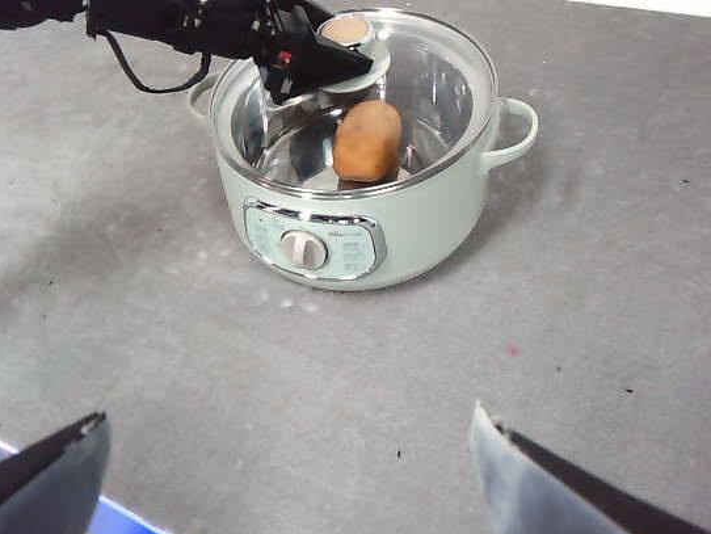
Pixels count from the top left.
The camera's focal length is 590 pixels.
Input: to point at the orange-brown potato at pixel 365,151 how must the gripper move in left right and up down
Answer in cm. Format: JSON Positive means right and up.
Output: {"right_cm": 5.7, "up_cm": 1.7}
Input: How far off is the knob at pixel 307,252 from whoever took this picture in cm? Format: JSON
Output: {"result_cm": 47.0}
Input: Ignoring left-right and up-down, how far ahead of the fingers along the tool axis is the pot at pixel 327,232 in cm? Format: JSON
Output: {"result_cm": 32.9}
